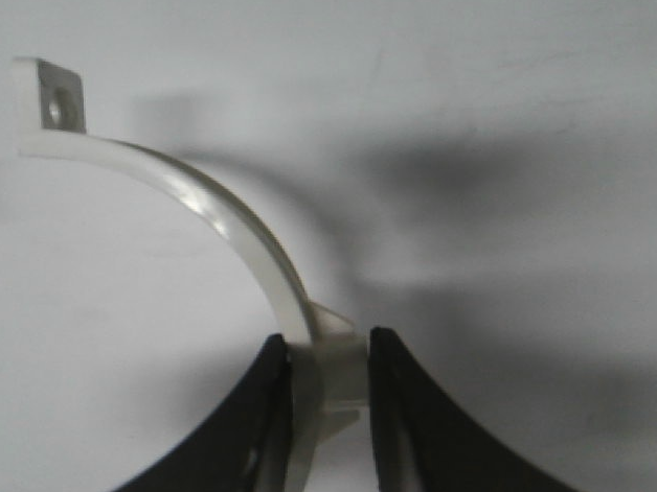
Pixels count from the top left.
1. What's the camera depth reading for the point at (491,445)? No need to be exact. Reply in plain English.
3 inches from the camera.
2. Range to the point at (252,390)? No need to be exact. Reply in plain English.
Looks like 3 inches.
3. which is deeper the point at (342,405) or the point at (496,349)
Reply in plain English.
The point at (496,349) sits farther back.
4. Any idea how far the point at (252,390) is from the point at (496,349)? No need to be exact. Reply in plain English.
Just about 4 inches.
5. How much distance separates the camera from the point at (25,426)? No need to be exact. Reply in plain English.
The point at (25,426) sits about 7 inches away.
